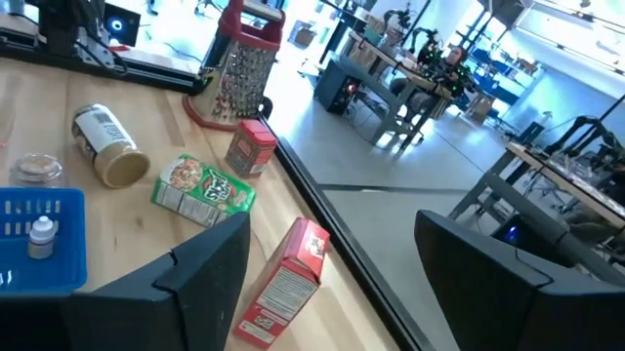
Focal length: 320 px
If I wanted my jaws lined up with the red carton at column 287, row 283, how far would I slide sideways (inches)? Digits only. Count right as positive. -> -1.3
To point the jaws dead-on at the small white-capped bottle at column 42, row 230, how much should they move horizontally and vertically in the gripper's frame (inches)? Digits only. Use signs: + is right and down. -> -10.0, +3.7
Using the camera on the wrist, should the hand be nudged up or down to point right at the red carton at column 287, row 283? -> down
gripper to the jar at column 35, row 170: go left or go right? -> left
